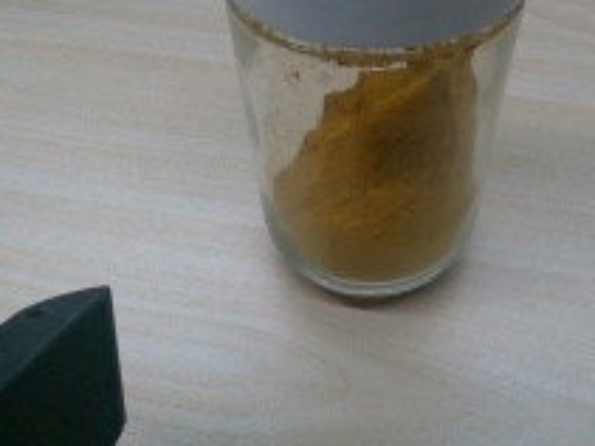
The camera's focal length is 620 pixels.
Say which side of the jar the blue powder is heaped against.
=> The powder is yellow-orange, not blue, and it is heaped towards the right side.
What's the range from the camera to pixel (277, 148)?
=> roughly 125 millimetres
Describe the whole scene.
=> A clear glass jar with a grey lid stands on a pale, wood-grained surface. It holds a yellow-orange powder that is heaped up towards the right side. A dark gripper finger shows at the lower left edge.
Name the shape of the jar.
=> Cylindrical, tapering slightly towards the base
